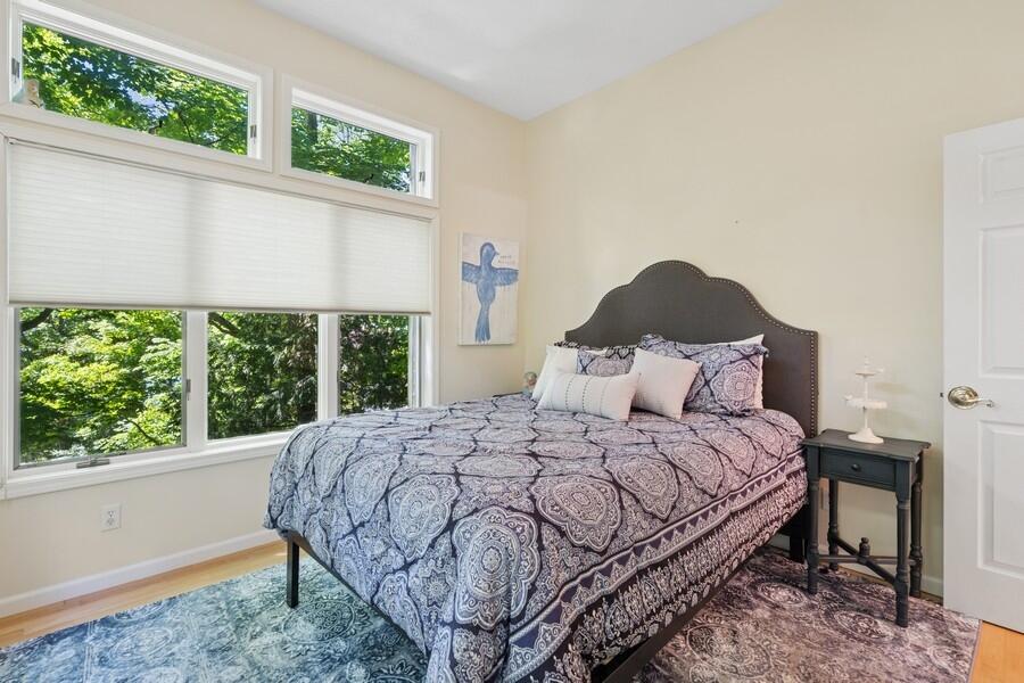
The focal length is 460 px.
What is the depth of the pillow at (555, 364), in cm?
266.0
